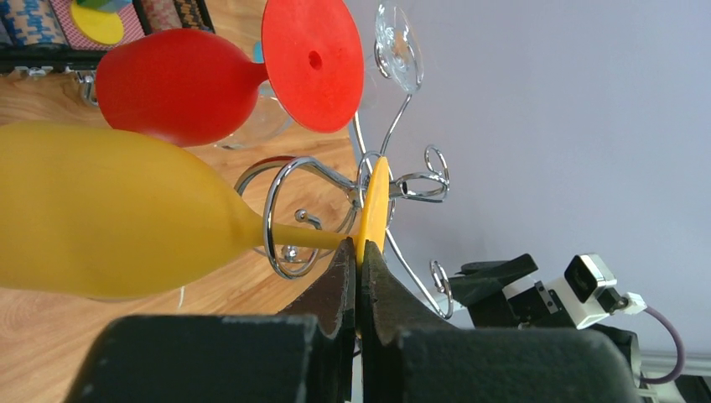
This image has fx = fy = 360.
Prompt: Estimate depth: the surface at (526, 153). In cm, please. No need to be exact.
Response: 77 cm

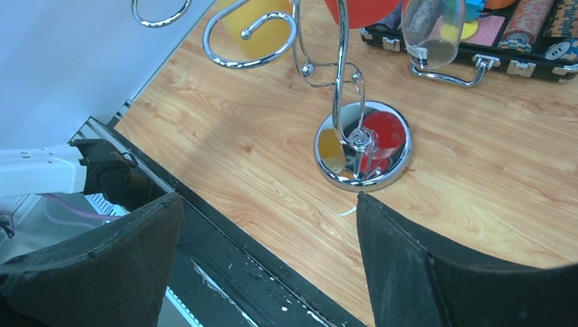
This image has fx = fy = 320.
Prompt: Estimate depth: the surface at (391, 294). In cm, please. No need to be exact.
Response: 10 cm

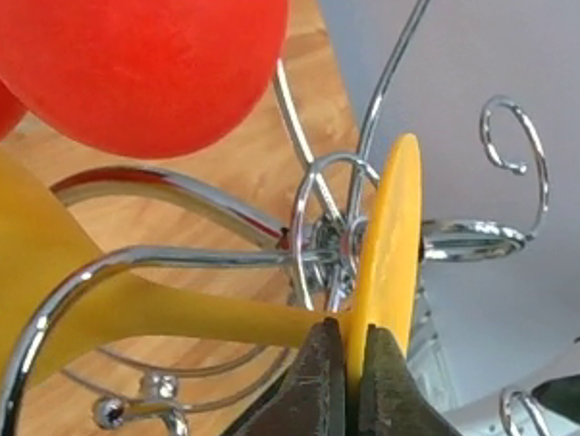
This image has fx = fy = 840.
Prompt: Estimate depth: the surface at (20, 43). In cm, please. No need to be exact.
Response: 14 cm

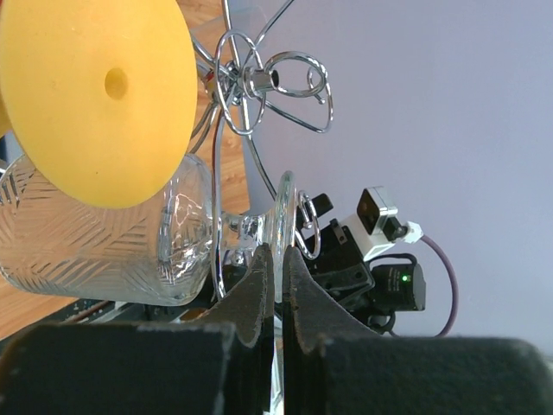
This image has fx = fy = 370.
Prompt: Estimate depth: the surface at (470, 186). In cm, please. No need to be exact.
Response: 73 cm

